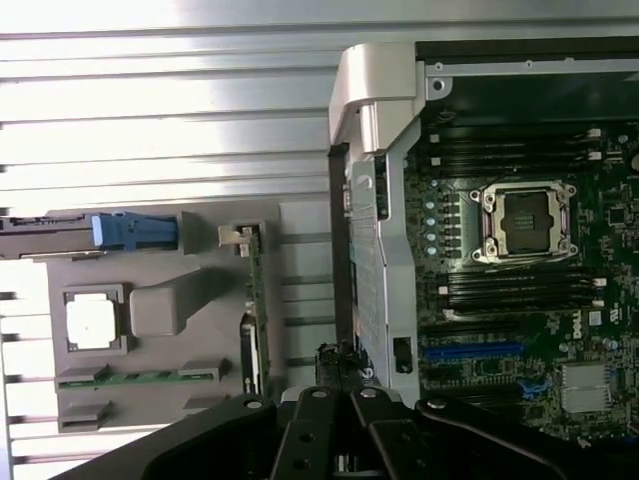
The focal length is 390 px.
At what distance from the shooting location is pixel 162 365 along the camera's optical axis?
1.220 ft

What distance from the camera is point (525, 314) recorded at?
1.206 feet

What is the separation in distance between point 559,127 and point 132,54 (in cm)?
40.4

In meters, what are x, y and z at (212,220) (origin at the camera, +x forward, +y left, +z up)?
(0.371, 0.100, 0.023)

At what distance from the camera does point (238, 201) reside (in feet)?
1.22

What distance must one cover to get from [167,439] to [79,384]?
1.067 feet

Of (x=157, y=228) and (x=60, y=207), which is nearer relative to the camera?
(x=157, y=228)

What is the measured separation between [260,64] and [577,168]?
313mm

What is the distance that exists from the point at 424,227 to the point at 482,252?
5.9 centimetres

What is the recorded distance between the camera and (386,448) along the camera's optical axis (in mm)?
80

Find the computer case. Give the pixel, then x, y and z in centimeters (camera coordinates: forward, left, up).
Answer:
[390,261], at (21.2, -3.9, -0.9)

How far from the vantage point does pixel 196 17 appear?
0.36m

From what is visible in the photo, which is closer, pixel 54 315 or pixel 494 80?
pixel 494 80

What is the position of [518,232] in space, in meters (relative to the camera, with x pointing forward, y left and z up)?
(0.362, -0.185, 0.011)

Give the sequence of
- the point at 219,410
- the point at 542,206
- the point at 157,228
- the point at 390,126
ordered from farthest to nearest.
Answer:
the point at 542,206
the point at 157,228
the point at 390,126
the point at 219,410

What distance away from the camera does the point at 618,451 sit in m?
0.37

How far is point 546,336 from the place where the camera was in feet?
1.21

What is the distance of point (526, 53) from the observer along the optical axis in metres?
0.21
